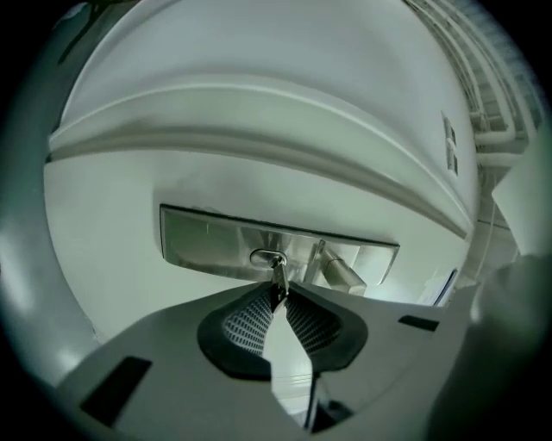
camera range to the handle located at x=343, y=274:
113 mm
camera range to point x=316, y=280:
139 mm
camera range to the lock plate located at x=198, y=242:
118 mm
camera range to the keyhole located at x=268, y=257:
127 mm
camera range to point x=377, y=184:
153 mm
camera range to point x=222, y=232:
118 mm
